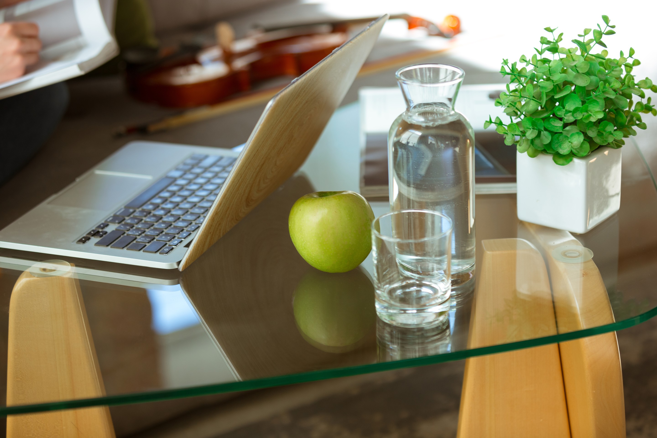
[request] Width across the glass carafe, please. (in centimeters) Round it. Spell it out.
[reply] seven centimetres
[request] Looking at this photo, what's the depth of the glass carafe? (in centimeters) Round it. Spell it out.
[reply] seventy-nine centimetres
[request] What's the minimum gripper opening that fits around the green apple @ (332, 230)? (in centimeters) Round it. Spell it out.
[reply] eight centimetres
